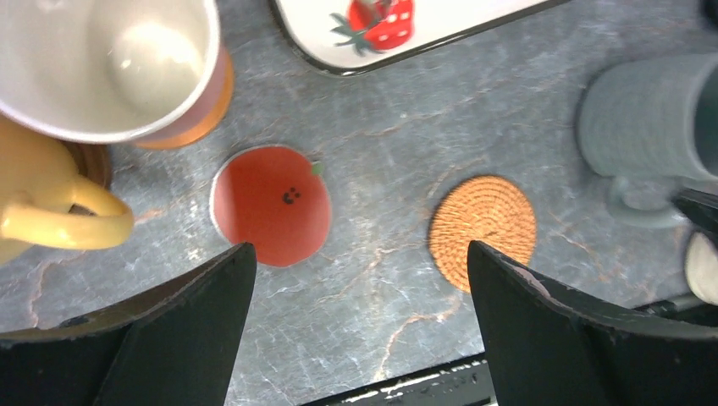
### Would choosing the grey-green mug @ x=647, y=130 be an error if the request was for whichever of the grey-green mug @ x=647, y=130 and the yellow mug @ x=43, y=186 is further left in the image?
Yes

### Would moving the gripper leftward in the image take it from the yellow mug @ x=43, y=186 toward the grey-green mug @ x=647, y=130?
No

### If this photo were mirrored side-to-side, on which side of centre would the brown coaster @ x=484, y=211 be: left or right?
Left

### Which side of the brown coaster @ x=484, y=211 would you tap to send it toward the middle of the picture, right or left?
Right

